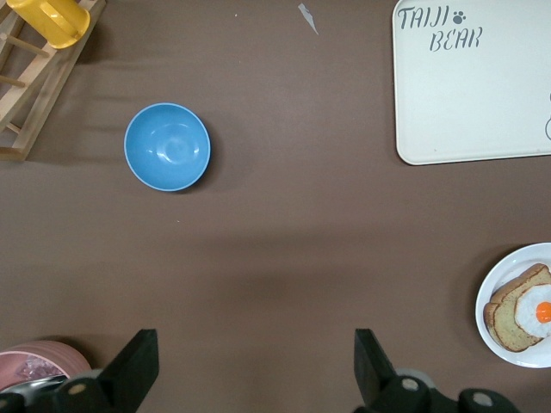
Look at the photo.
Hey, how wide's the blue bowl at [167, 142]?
About 13.4 centimetres
